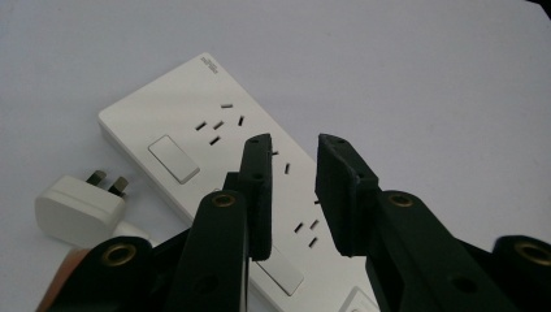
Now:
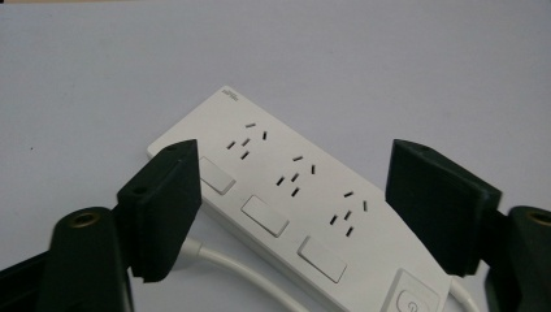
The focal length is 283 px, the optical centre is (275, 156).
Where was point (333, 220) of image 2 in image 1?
[298, 228]
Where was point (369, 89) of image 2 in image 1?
[360, 84]
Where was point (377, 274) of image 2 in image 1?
[332, 290]
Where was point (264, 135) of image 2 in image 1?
[240, 121]
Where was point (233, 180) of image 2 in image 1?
[197, 168]
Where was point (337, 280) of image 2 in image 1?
[291, 292]
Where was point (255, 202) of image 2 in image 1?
hidden
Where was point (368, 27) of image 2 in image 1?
[372, 14]
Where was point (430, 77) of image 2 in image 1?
[422, 83]
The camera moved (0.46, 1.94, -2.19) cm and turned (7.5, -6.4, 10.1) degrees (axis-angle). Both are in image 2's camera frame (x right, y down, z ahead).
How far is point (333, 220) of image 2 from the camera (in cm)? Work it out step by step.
Match in image 1: (298, 228)
Lens distortion: small
With the camera's turn undone = (298, 228) rotated by (-7.5, 6.4, -10.1) degrees = (348, 262)
Shift in y = 262 - 220 = 42 px
Pixels from centre = 262 - 156 = 106 px
Depth = (focal length * move down - pixels from centre * move ahead) / shift = (283 * 1.94 - 106 * (-2.19)) / 42 = (549.02 - (-232.14)) / 42 = 781.16 / 42 = 18.6 cm
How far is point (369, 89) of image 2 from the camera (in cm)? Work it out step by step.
Match in image 1: (360, 84)
Lens distortion: small
With the camera's turn undone = (360, 84) rotated by (-7.5, 6.4, -10.1) degrees = (382, 104)
Shift in y = 104 - 89 = 15 px
Pixels from centre = 104 - 156 = -52 px
Depth = (focal length * move down - pixels from centre * move ahead) / shift = (283 * 1.94 - (-52) * (-2.19)) / 15 = (549.02 - 113.88) / 15 = 435.14 / 15 = 29.0 cm
